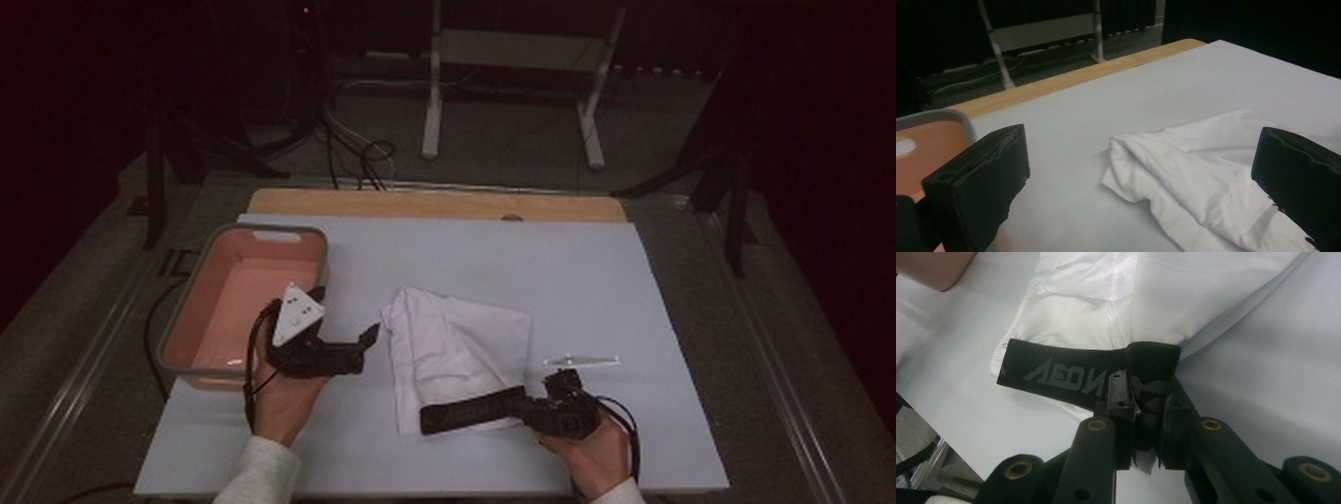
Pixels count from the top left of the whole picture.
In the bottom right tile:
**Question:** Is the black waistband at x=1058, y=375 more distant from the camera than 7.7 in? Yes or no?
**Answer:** No.

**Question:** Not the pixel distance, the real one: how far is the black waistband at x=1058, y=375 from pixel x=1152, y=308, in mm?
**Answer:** 75 mm.

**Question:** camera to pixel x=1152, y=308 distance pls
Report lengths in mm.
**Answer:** 141 mm.

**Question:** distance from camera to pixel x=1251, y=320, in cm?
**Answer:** 12.7 cm.

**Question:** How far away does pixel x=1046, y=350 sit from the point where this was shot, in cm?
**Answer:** 16.3 cm.

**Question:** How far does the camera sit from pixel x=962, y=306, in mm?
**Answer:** 268 mm.

